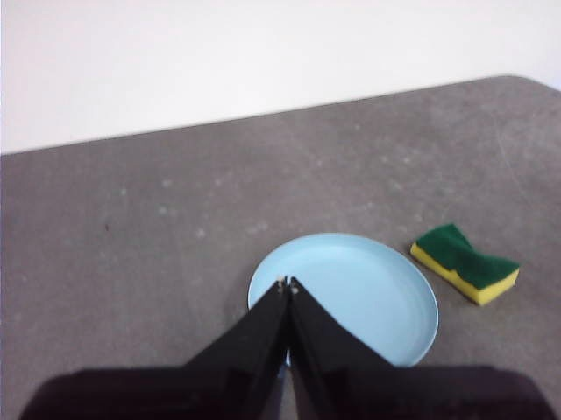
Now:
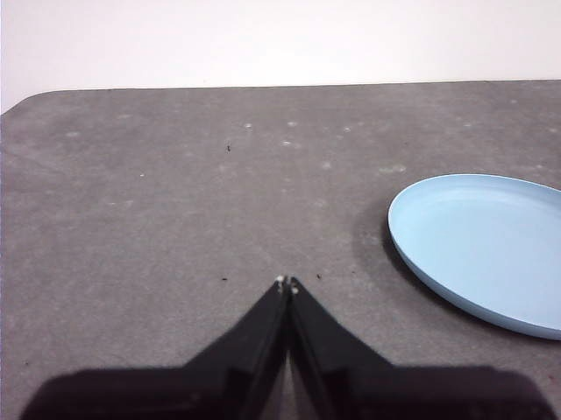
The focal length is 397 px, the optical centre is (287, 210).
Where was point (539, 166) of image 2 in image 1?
[370, 204]
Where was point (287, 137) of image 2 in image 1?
[162, 203]
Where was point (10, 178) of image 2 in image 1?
out of view
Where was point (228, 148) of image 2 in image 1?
[106, 226]
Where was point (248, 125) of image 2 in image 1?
[124, 192]
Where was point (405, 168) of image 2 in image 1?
[267, 224]
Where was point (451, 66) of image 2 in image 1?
[306, 94]
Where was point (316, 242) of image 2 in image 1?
[195, 326]
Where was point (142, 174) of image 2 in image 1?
[24, 278]
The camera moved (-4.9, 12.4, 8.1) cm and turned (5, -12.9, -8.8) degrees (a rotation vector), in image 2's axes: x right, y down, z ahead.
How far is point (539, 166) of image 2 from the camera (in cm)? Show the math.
Same point in image 1: (370, 204)
Lens distortion: small
Corrected for the turn = (370, 204) rotated by (-5, 12.9, 8.8) degrees = (467, 261)
Parallax in y = 261 - 166 = 95 px
Pixels from centre = 261 - 210 = 51 px
Depth = (focal length · move down - pixels from centre · move ahead) / parallax = (397 · 12.4 - 51 · 8.1) / 95 = (4922.8 - 413.1) / 95 = 4509.7 / 95 = 47.5 cm
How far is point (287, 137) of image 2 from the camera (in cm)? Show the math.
Same point in image 1: (162, 203)
Lens distortion: small
Corrected for the turn = (162, 203) rotated by (-5, 12.9, 8.8) degrees = (255, 226)
Parallax in y = 226 - 137 = 89 px
Pixels from centre = 226 - 210 = 16 px
Depth = (focal length · move down - pixels from centre · move ahead) / parallax = (397 · 12.4 - 16 · 8.1) / 89 = (4922.8 - 129.6) / 89 = 4793.2 / 89 = 53.9 cm
